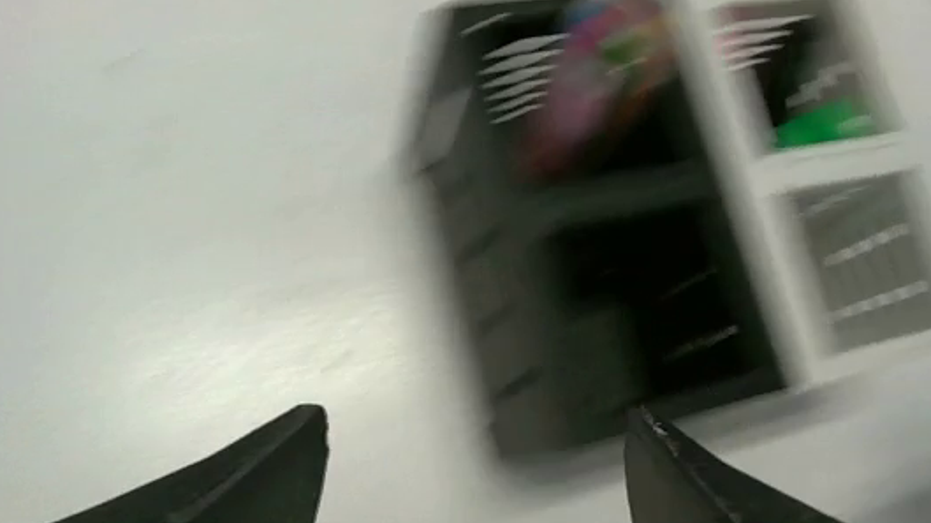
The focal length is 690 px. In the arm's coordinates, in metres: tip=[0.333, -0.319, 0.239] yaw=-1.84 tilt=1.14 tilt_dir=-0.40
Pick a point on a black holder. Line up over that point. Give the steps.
Black holder: at (609, 302)
Where the gripper would land: (369, 472)
Offset right in the picture ≈ 0.124 m
Offset up in the picture ≈ 0.094 m
Picture right, in the arm's axes = (cos(yaw), sin(yaw)) = (cos(-1.84), sin(-1.84)) = (-0.266, -0.964)
Picture up, in the arm's axes = (-sin(yaw), cos(yaw)) = (0.964, -0.266)
Move = offset right × picture right + offset up × picture up = 0.124 × (-0.266, -0.964) + 0.094 × (0.964, -0.266) = (0.058, -0.145) m
Goal = tip + move = (0.333, -0.319) + (0.058, -0.145) = (0.391, -0.464) m
Distance to move = √(0.058² + (-0.145)²) = 0.156 m
Already lined up (within 0.02 m)? 0.156 ≥ 0.02, so no
